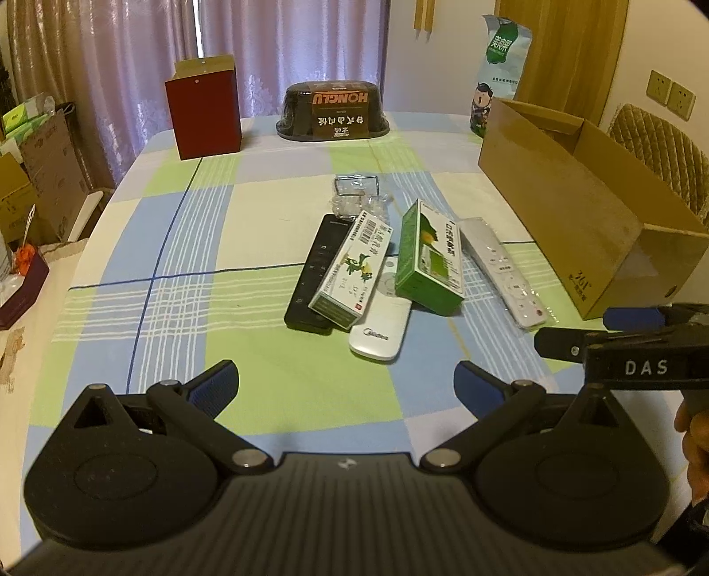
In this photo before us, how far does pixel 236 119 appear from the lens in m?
0.463

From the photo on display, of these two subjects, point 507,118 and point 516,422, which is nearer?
point 516,422

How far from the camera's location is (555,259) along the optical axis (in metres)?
0.333

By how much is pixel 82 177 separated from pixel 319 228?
1.267m

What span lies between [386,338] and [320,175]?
28.2cm

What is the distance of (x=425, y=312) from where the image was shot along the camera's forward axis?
29.3 cm

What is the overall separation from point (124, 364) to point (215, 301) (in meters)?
0.105

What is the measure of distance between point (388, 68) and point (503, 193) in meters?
1.107

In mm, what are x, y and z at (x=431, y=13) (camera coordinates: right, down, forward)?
(264, -843, 754)

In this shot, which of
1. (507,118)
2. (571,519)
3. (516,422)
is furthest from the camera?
(507,118)

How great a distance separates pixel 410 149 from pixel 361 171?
0.407 ft

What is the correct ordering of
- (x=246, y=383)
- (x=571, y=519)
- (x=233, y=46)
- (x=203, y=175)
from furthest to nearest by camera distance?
(x=233, y=46) > (x=203, y=175) > (x=246, y=383) > (x=571, y=519)

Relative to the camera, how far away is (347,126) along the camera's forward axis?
52.6 cm

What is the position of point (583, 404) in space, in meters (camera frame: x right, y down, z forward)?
(0.064, 0.033, 0.069)

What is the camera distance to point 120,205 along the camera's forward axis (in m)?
0.394

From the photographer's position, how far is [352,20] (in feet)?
3.525

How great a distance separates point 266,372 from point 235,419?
4.6cm

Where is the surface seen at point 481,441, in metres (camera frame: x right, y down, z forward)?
(0.030, 0.036, 0.064)

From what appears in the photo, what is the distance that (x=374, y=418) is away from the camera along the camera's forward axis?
0.731 ft

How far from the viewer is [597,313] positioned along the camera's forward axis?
0.922 ft

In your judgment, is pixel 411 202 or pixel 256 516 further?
pixel 411 202

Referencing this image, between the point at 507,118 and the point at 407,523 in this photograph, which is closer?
the point at 407,523

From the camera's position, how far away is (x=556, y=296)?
0.311m
